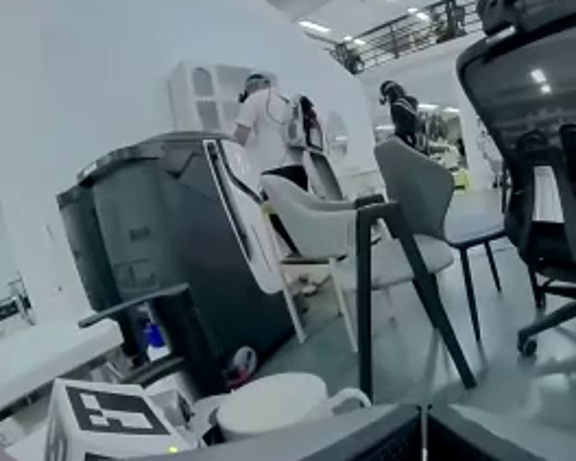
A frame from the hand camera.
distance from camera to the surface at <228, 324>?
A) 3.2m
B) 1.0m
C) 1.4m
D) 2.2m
C) 1.4m

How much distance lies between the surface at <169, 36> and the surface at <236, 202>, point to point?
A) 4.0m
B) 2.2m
B) 2.2m

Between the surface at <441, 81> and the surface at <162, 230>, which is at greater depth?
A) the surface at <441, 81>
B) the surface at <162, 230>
A) the surface at <441, 81>

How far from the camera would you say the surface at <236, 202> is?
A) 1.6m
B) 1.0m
A) 1.6m

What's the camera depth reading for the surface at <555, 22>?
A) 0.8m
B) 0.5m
B) 0.5m

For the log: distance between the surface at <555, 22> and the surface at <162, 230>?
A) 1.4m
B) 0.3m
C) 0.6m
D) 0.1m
A) 1.4m

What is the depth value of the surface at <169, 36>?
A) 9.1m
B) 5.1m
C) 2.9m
C) 2.9m

